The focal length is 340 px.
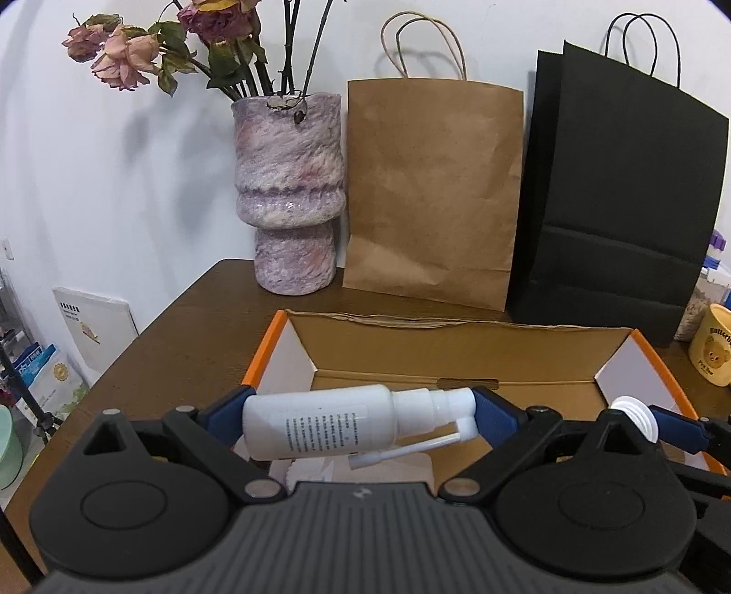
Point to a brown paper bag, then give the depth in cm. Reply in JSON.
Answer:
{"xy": [434, 192], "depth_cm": 36.3}

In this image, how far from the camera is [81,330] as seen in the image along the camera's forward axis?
2.600 feet

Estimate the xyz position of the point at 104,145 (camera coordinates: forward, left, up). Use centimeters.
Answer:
(46.9, 50.9, 31.4)

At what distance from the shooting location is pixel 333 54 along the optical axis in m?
0.35

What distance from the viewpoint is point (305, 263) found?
403 millimetres

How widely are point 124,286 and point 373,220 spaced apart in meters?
0.62

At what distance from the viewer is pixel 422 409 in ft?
0.43

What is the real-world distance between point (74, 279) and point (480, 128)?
1.01 metres

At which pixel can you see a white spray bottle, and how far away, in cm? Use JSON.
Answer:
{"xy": [320, 427], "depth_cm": 11.7}

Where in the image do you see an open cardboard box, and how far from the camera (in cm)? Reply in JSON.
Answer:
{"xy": [457, 361], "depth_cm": 28.7}

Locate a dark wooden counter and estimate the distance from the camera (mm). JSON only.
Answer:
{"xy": [192, 334], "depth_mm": 353}

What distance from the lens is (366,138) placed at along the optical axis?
366 mm

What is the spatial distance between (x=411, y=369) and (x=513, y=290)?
187 millimetres

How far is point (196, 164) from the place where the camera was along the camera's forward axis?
0.47m

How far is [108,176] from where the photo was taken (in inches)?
19.95

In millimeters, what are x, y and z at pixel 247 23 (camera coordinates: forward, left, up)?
(208, 101, 244)

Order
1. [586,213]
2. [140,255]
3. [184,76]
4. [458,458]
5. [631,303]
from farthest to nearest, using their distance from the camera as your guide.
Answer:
[140,255], [184,76], [631,303], [586,213], [458,458]

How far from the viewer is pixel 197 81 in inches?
15.47

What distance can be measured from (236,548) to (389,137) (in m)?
0.39

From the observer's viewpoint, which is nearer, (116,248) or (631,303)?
(631,303)

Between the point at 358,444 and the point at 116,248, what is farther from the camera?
the point at 116,248
